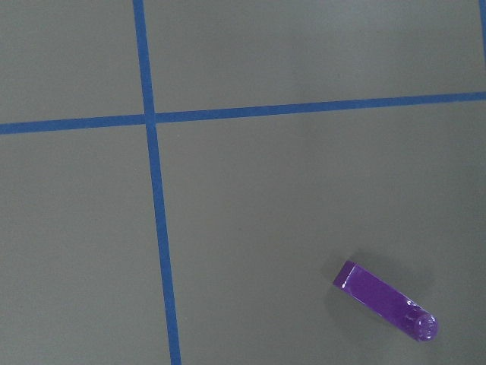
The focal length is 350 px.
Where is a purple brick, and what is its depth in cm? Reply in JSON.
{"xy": [386, 302], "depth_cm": 36.3}
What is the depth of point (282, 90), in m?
0.373
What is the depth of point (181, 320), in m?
0.352
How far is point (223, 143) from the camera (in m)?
0.361
